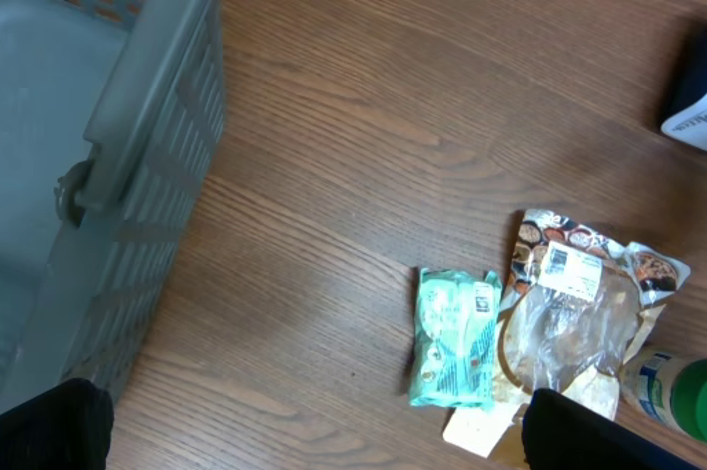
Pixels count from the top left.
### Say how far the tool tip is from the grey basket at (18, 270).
0.373 metres.

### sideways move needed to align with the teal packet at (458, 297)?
Right by 0.128 metres.

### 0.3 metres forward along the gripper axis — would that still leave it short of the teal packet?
No.

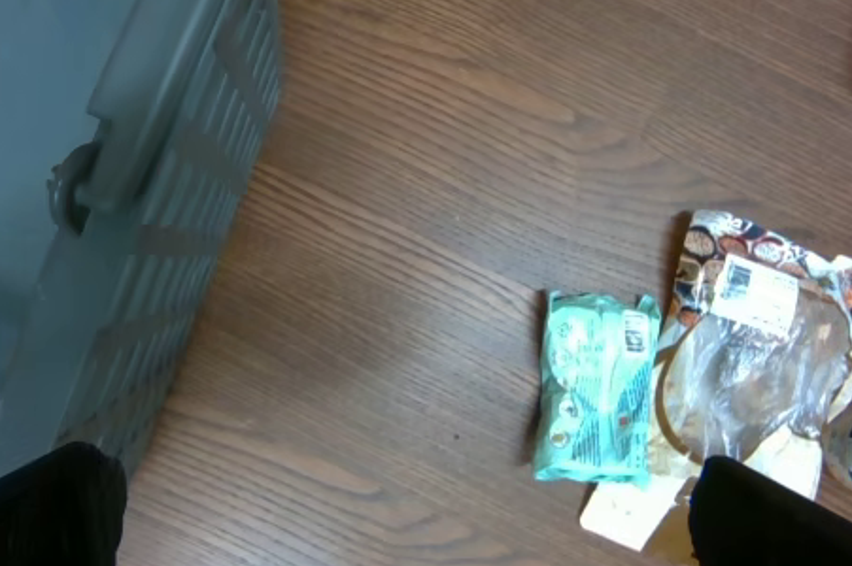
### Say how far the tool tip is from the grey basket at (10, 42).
0.414 metres.

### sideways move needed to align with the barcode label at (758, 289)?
Right by 0.225 metres.

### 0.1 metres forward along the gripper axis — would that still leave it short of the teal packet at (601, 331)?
Yes.

